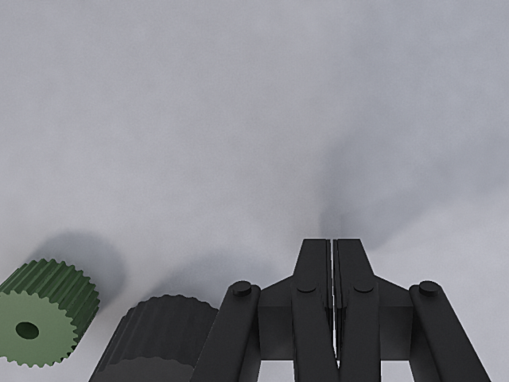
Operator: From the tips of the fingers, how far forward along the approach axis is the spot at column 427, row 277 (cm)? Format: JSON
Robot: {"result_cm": 1.1}
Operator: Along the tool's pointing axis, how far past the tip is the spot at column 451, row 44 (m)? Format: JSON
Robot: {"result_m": 0.008}
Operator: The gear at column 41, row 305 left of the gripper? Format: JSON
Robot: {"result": true}
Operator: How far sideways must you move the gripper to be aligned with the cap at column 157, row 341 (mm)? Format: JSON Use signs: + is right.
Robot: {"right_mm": -50}
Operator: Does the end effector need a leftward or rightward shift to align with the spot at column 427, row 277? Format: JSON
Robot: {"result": "right"}
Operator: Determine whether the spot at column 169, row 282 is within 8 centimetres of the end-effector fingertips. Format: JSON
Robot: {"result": true}
